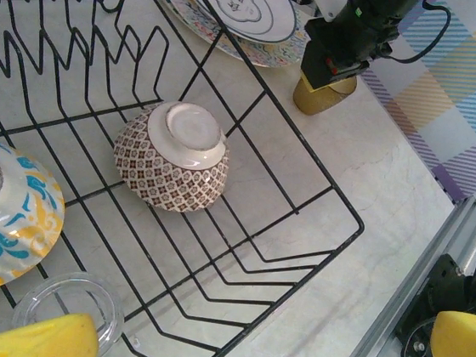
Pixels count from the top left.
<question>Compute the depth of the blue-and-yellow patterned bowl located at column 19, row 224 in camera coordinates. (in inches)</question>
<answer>Approximately 8.8 inches.</answer>
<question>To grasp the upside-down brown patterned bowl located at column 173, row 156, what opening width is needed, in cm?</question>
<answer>Approximately 10.5 centimeters.</answer>
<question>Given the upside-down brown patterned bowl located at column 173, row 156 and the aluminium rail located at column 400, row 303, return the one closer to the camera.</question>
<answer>The upside-down brown patterned bowl.</answer>
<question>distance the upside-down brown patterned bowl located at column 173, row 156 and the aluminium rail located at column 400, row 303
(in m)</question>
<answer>Approximately 0.369 meters.</answer>
